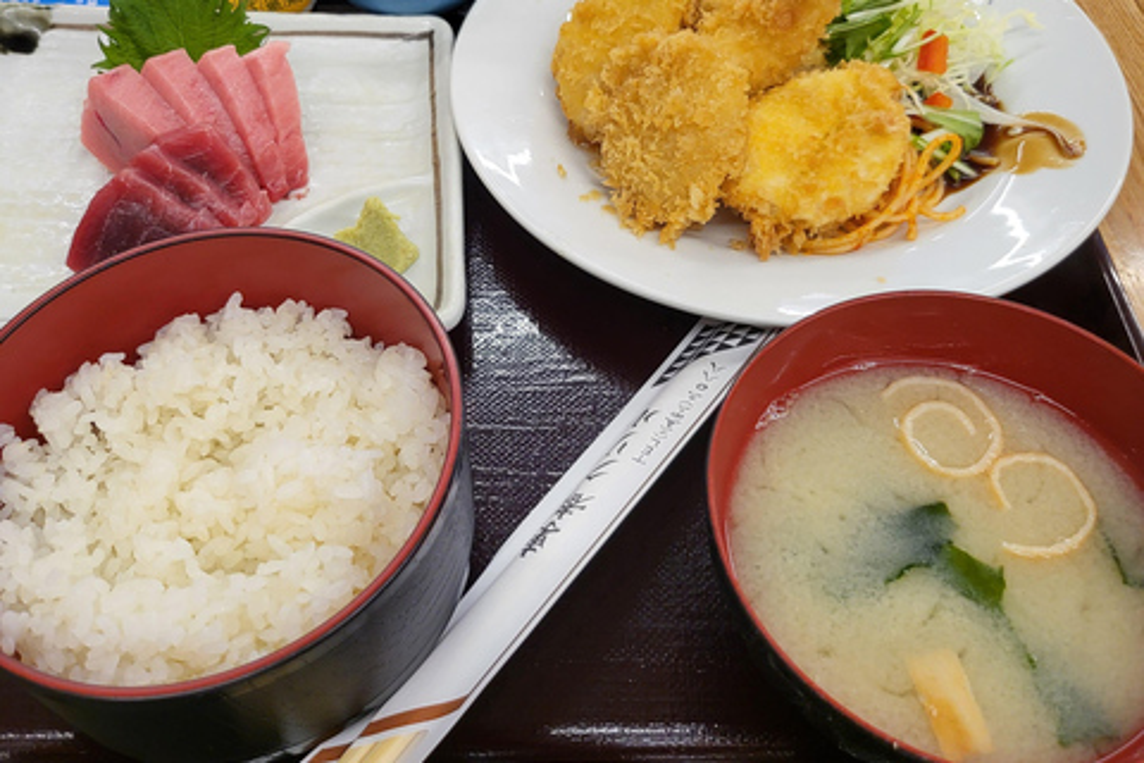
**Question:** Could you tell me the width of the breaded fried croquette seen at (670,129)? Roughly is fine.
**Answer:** 2 inches.

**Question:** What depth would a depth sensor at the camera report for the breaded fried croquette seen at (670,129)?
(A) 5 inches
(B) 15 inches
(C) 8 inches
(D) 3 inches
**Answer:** B

